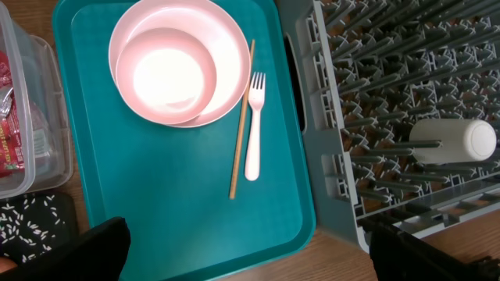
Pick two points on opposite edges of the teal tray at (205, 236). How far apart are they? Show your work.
Actual size: about 29.8 cm
Opposite edges: (77, 150), (294, 109)
Size in the image = sqrt((294 - 77)^2 + (150 - 109)^2) = 221 px
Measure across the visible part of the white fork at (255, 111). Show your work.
Actual size: about 16.2 cm
Opposite edges: (251, 180), (258, 73)
Size in the image = sqrt((258 - 251)^2 + (180 - 73)^2) = 107 px
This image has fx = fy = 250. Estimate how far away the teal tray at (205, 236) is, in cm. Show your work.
Depth = focal length * actual size / size in the image = 250 * 29.8 / 221 = 33.7 cm
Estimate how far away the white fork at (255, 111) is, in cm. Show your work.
Depth = focal length * actual size / size in the image = 250 * 16.2 / 107 = 37.9 cm
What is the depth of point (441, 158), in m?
0.378
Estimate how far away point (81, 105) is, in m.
0.323
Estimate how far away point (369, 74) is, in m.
0.431
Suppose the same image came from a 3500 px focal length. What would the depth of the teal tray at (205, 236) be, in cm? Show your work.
Depth = focal length * actual size / size in the image = 3500 * 29.8 / 221 = 471.9 cm
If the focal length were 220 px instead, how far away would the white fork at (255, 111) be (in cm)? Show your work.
Depth = focal length * actual size / size in the image = 220 * 16.2 / 107 = 33.3 cm
